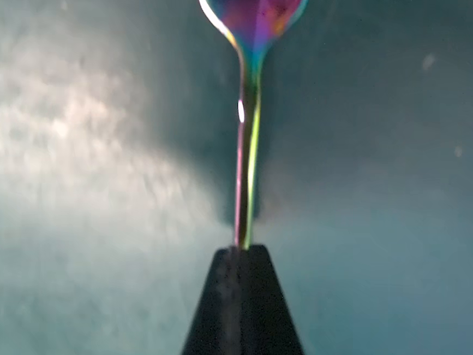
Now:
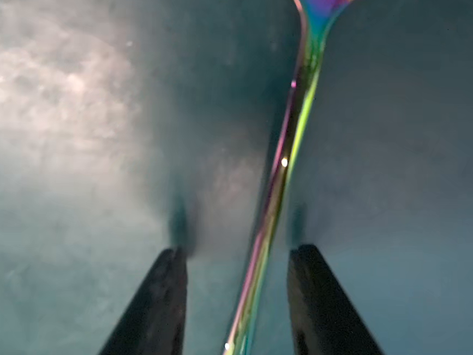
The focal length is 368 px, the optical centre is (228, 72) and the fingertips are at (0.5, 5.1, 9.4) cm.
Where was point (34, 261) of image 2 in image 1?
[41, 293]
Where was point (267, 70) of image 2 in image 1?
[219, 99]
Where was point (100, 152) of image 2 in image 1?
[87, 186]
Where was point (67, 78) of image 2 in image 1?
[52, 125]
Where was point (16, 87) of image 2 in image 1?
[10, 137]
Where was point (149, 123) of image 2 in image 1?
[127, 156]
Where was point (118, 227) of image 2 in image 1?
[112, 253]
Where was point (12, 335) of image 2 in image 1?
out of view
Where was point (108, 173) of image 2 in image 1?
[97, 205]
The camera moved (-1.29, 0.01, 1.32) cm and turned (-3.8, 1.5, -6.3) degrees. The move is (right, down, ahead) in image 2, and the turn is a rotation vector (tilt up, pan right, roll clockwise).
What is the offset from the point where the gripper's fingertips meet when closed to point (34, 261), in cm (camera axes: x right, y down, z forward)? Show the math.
In image 1: (41, 293)
Lens distortion: small
Corrected for the turn = (41, 293) rotated by (3.8, -1.5, 6.3) degrees = (14, 242)
Shift in x = 14 - 34 = -20 px
Pixels from centre = 14 - 228 = -214 px
Depth = (focal length * move right - pixels from centre * move ahead) / shift = (368 * (-1.29) - (-214) * 1.32) / (-20) = (-474.72 - (-282.48)) / (-20) = -192.24 / (-20) = 9.6 cm
Right of the camera: about -5.1 cm
Down from the camera: about 4.6 cm
Offset = (right, down, depth) - fingertips = (-5.1, 4.6, 9.6) - (0.5, 5.1, 9.4) = (-5.6, -0.5, 0.2) cm
If I closed now, would that point be between the fingertips? no
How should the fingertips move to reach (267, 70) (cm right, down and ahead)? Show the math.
In image 1: (219, 99)
Lens distortion: small
Corrected for the turn = (219, 99) rotated by (3.8, -1.5, 6.3) degrees = (208, 73)
Shift in x = 208 - 267 = -59 px
Pixels from centre = 208 - 228 = -20 px
Depth = (focal length * move right - pixels from centre * move ahead) / shift = (368 * (-1.29) - (-20) * 1.32) / (-59) = (-474.72 - (-26.4)) / (-59) = -448.32 / (-59) = 7.6 cm
Right of the camera = (x - centre x) * depth / focal length = (267 - 228) * 7.6 / 368 = 0.8 cm
Down from the camera = (y - centre y) * depth / focal length = (70 - 72) * 7.6 / 368 = 0.0 cm
Offset = (right, down, depth) - fingertips = (0.8, 0.0, 7.6) - (0.5, 5.1, 9.4) = (0.3, -5.1, -1.8) cm
If I closed now, would that point be between the fingertips? no
